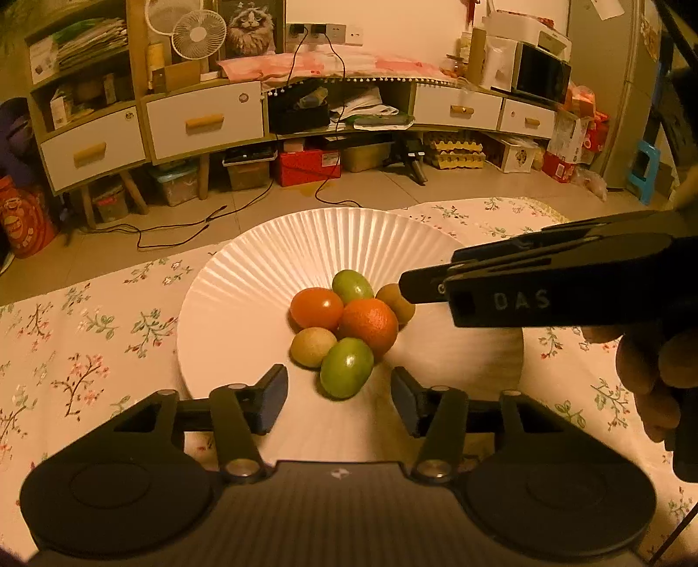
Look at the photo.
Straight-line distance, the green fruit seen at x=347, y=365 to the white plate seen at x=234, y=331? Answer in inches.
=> around 2.9 inches
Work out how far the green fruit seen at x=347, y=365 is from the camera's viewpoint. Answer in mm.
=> around 172 millimeters
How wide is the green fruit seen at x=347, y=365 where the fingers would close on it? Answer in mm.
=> around 26 millimeters
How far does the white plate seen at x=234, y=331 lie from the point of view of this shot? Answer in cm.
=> around 19.3 centimeters
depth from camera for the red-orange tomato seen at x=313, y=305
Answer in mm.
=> around 204 millimeters
